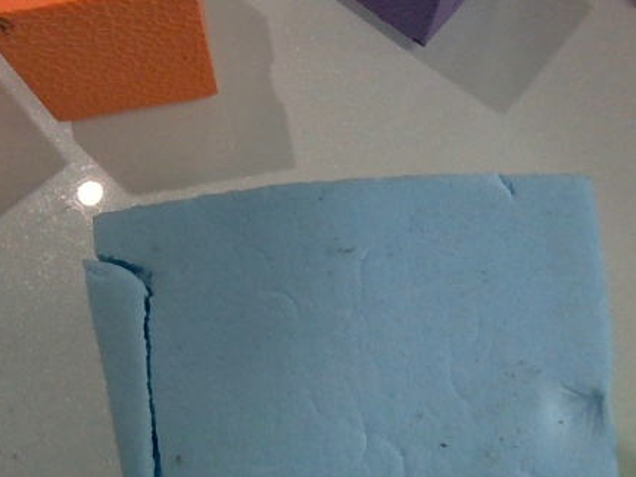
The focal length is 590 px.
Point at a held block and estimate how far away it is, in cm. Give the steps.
Position in the image: (371, 417)
Opposite edges: (113, 426), (610, 398)
Size in pixels = √((610 − 113)² + (426 − 398)²) = 498 px
Physical size ≈ 5.5 cm
Depth = focal length × physical size ÷ size in pixels = 590 × 5.5 ÷ 498 = 6.5 cm
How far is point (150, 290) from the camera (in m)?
0.065
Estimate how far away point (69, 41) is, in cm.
17.1
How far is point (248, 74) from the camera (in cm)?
22.1
